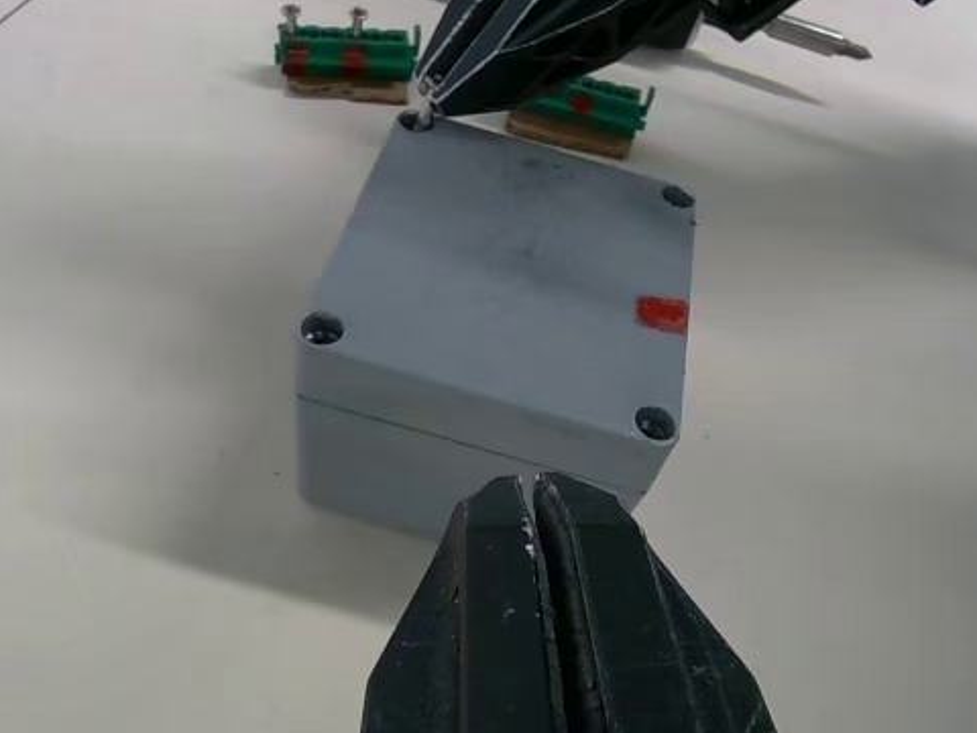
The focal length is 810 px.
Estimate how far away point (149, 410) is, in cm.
19.0
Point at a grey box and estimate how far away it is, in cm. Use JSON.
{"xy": [495, 328], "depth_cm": 14.5}
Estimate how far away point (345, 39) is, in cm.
26.1
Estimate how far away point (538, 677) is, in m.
0.062
